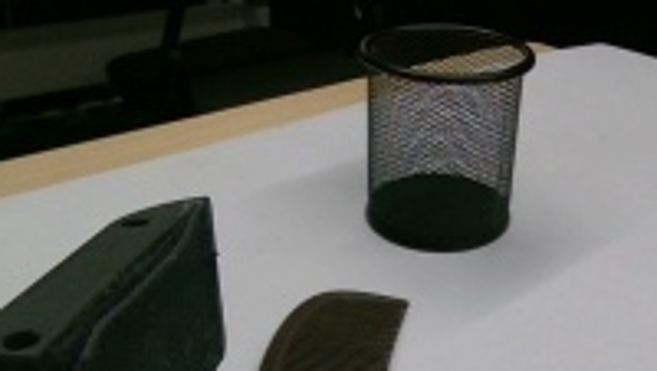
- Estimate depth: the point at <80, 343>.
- 7.4 cm
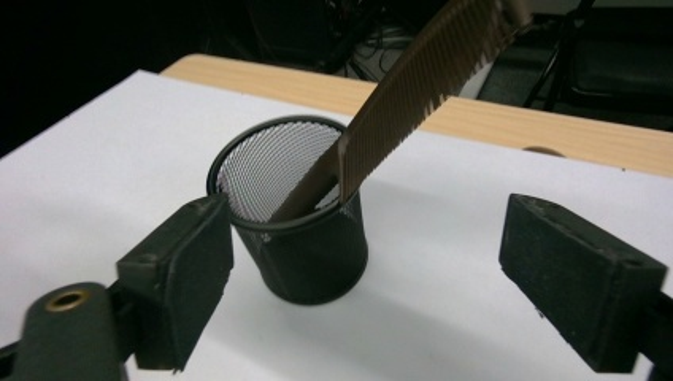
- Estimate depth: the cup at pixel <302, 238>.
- 18.1 cm
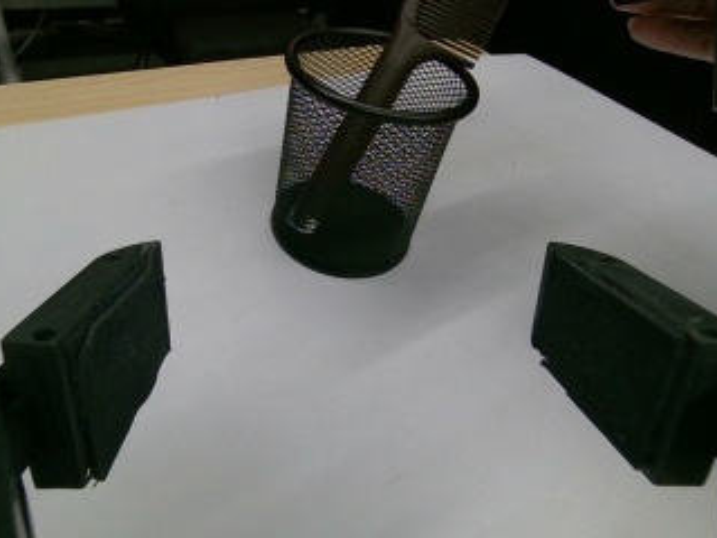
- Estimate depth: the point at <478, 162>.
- 38.1 cm
